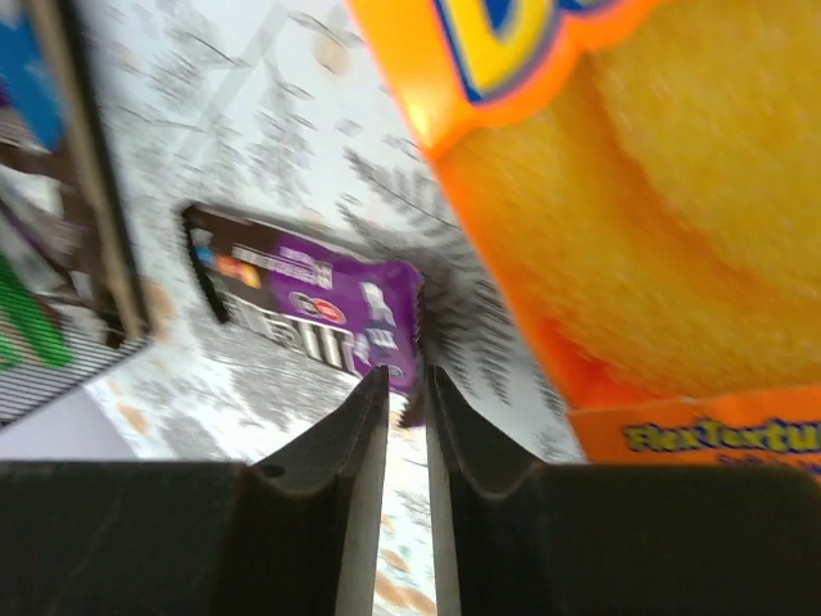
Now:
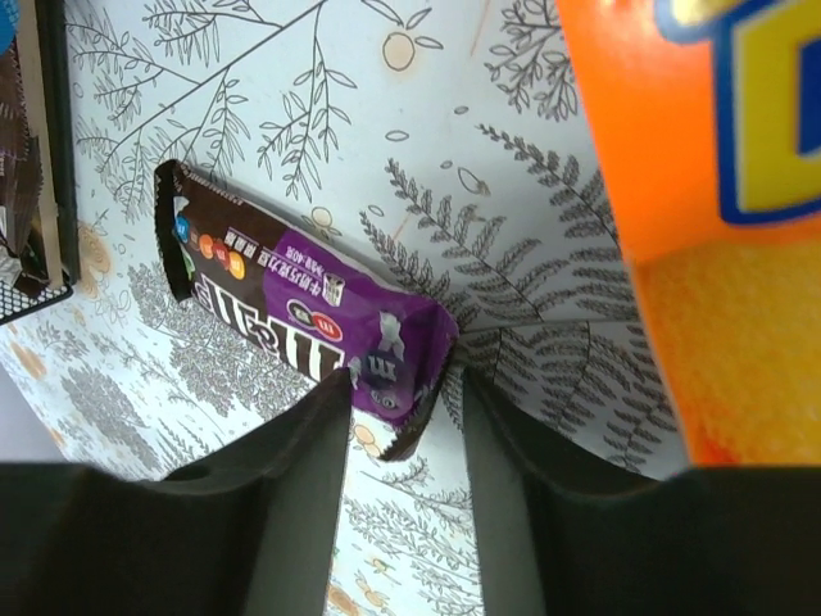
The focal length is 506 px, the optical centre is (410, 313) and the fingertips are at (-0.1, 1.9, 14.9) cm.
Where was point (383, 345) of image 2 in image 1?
[375, 315]
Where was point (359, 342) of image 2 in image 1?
[358, 318]
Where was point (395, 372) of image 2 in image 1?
[394, 340]
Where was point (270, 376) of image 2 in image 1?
[310, 381]
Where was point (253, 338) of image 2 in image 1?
[279, 340]
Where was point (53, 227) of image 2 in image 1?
[122, 285]
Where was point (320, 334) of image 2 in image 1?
[326, 320]
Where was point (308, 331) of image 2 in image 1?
[317, 320]
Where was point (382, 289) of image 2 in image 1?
[363, 264]
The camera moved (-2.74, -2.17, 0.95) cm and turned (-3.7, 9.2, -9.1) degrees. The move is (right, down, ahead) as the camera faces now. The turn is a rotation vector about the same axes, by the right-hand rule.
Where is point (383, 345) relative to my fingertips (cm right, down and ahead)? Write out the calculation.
In image 1: (375, 315)
Lens distortion: small
Corrected for the turn = (375, 315) rotated by (3.7, -9.2, 9.1) degrees = (295, 270)
Parallax in x = 295 - 383 = -88 px
Pixels from centre = 295 - 410 = -115 px
Depth = (focal length * move right - pixels from centre * move ahead) / parallax = (506 * (-2.74) - (-115) * 0.95) / (-88) = (-1386.44 - (-109.25)) / (-88) = -1277.19 / (-88) = 14.5 cm
Right of the camera = (x - centre x) * depth / focal length = (383 - 410) * 14.5 / 506 = -0.8 cm
Down from the camera = (y - centre y) * depth / focal length = (345 - 313) * 14.5 / 506 = 0.9 cm
Offset = (right, down, depth) - fingertips = (-0.8, 0.9, 14.5) - (-0.1, 1.9, 14.9) = (-0.7, -1.0, -0.4) cm
Between the fingers? yes
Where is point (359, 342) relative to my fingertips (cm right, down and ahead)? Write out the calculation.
In image 1: (358, 318)
Lens distortion: small
Corrected for the turn = (358, 318) rotated by (3.7, -9.2, 9.1) degrees = (276, 270)
Parallax in x = 276 - 359 = -83 px
Pixels from centre = 276 - 410 = -134 px
Depth = (focal length * move right - pixels from centre * move ahead) / parallax = (506 * (-2.74) - (-134) * 0.95) / (-83) = (-1386.44 - (-127.3)) / (-83) = -1259.14 / (-83) = 15.2 cm
Right of the camera = (x - centre x) * depth / focal length = (359 - 410) * 15.2 / 506 = -1.5 cm
Down from the camera = (y - centre y) * depth / focal length = (342 - 313) * 15.2 / 506 = 0.9 cm
Offset = (right, down, depth) - fingertips = (-1.5, 0.9, 15.2) - (-0.1, 1.9, 14.9) = (-1.4, -1.0, 0.3) cm
Between the fingers? maybe
